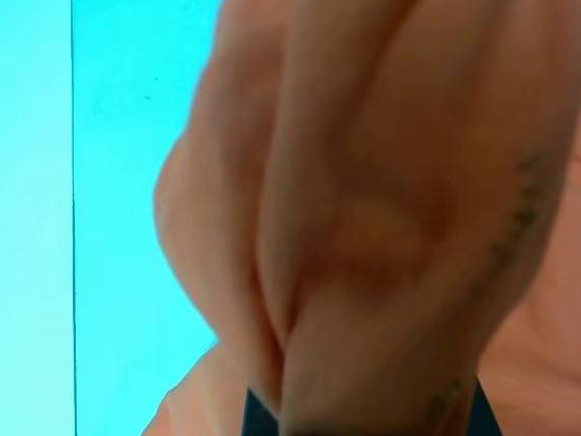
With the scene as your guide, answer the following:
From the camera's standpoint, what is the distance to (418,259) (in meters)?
0.06

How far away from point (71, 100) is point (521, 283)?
348 millimetres

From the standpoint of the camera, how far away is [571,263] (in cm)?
12.4

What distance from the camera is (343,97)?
3.09 inches

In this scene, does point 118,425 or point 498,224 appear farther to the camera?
point 118,425

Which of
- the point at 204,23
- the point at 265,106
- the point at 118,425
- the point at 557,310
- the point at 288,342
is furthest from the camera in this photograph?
the point at 204,23

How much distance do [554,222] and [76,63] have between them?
36.7 cm

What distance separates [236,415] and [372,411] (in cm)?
5.6

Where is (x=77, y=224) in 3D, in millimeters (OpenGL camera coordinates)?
(-150, -4, -282)

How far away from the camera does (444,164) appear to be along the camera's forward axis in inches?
3.12

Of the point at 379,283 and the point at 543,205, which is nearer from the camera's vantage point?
the point at 379,283

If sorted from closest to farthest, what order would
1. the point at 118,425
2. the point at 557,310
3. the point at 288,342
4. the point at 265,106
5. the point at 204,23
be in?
the point at 288,342, the point at 265,106, the point at 557,310, the point at 118,425, the point at 204,23

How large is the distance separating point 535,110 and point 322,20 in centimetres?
5.7

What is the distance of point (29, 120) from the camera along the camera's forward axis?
337 millimetres

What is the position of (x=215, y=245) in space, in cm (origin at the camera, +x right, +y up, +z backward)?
(-1.7, -0.6, -9.1)

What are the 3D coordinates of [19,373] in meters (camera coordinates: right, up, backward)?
(-0.177, -0.102, -0.259)

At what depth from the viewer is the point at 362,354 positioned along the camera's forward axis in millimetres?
65

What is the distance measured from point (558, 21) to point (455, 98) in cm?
5.2

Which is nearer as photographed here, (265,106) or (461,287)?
(461,287)

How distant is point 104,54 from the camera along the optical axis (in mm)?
330

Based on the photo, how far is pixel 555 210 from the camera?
4.12 inches

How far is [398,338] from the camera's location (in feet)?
0.21

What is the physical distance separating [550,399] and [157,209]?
127 millimetres
